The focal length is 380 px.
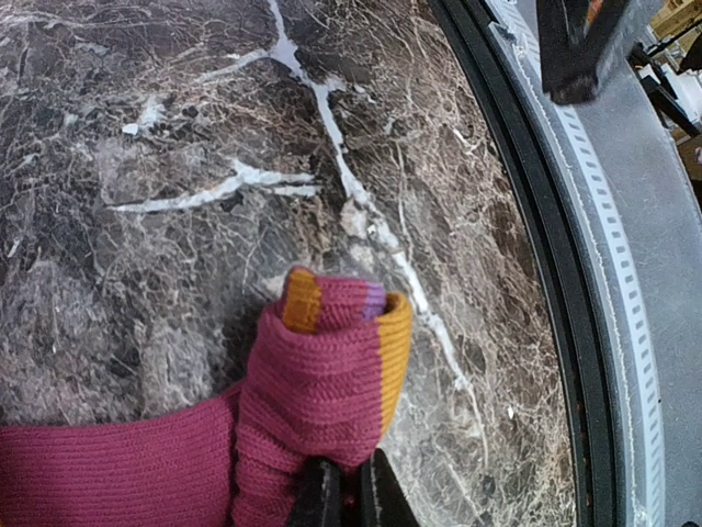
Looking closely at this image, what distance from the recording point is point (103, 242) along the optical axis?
0.099 metres

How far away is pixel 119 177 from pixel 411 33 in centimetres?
17.8

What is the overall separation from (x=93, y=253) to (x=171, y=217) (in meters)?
0.027

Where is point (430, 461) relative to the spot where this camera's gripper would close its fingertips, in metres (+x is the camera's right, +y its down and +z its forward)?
(0.030, 0.017, 0.029)

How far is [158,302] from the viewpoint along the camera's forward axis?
0.102 m

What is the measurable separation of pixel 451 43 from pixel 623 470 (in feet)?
0.960

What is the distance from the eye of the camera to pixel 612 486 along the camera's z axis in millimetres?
160

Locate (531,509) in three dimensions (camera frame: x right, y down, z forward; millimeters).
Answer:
(87, 112, 133)

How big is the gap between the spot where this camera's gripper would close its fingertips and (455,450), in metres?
0.055

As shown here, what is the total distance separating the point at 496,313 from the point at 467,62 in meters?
0.158

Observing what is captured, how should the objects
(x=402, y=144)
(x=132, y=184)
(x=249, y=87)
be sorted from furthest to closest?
1. (x=402, y=144)
2. (x=249, y=87)
3. (x=132, y=184)

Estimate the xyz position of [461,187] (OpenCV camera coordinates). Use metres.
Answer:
(0.055, -0.036, 0.165)

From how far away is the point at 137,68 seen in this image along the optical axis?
118 mm

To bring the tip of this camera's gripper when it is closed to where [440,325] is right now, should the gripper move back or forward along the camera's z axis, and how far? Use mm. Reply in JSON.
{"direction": "forward", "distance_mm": 47}

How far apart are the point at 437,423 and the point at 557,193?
15.9cm

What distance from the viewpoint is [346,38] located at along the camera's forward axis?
0.166 m

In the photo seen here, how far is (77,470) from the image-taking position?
0.233 feet

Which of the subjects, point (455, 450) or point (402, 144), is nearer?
point (455, 450)

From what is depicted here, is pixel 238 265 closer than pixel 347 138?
Yes

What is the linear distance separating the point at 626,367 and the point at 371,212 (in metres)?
0.191

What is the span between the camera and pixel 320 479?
0.244 ft

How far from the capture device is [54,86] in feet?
0.336

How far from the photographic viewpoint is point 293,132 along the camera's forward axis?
0.451 feet

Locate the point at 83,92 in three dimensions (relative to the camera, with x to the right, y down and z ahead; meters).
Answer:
(-0.096, -0.064, 0.107)

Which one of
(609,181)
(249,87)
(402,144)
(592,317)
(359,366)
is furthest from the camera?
(609,181)

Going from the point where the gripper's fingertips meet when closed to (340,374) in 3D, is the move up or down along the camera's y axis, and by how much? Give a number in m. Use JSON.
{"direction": "up", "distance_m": 0.031}
